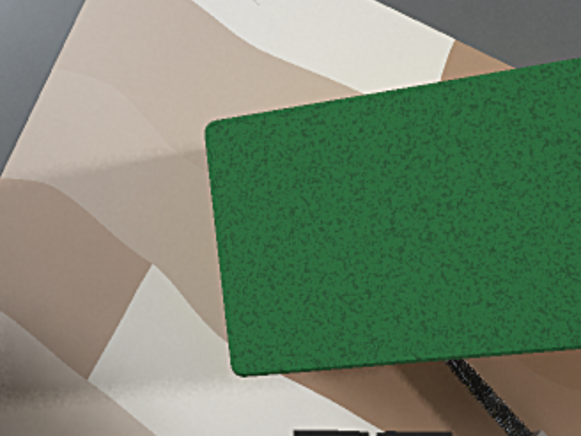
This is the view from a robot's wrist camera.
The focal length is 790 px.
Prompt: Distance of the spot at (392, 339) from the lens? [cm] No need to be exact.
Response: 19 centimetres

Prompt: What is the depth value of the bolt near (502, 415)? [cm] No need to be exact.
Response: 22 centimetres

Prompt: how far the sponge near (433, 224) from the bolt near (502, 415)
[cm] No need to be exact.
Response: 6 centimetres

